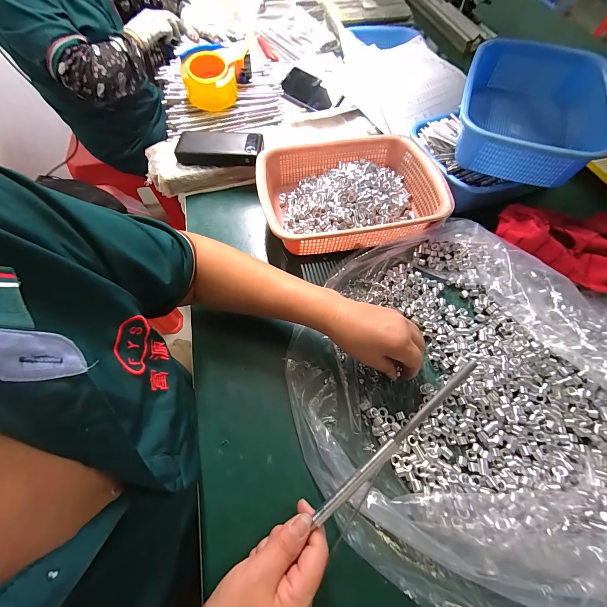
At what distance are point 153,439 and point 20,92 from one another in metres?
1.051

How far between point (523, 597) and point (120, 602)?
32.8 cm

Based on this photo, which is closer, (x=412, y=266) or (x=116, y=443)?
(x=116, y=443)

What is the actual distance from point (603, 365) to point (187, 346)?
618 mm

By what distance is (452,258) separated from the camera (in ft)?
1.555

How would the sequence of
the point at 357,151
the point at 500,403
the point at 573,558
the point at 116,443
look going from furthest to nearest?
the point at 357,151 > the point at 500,403 > the point at 573,558 > the point at 116,443

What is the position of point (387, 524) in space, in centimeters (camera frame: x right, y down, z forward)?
(8.8, 23.2, 30.3)

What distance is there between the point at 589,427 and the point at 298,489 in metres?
0.355

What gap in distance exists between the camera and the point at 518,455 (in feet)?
1.097

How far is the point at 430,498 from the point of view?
30.7cm

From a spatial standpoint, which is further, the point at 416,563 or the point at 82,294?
the point at 416,563

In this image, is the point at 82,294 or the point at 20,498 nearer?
the point at 20,498

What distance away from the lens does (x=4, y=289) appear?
149 mm

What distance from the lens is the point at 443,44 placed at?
87.0cm

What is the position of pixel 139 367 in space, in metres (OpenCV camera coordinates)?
(-0.130, 0.051, 0.230)

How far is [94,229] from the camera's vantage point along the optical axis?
224 millimetres

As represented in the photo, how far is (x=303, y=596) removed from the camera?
232mm

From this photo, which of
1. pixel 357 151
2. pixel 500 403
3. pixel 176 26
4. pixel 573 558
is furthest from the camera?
pixel 176 26

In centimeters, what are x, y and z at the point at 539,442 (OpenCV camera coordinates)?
(27.9, 16.4, 34.1)

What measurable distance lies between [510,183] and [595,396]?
325 mm

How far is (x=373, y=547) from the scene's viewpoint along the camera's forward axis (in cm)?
29.4

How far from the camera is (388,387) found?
1.260ft

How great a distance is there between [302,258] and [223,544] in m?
0.385
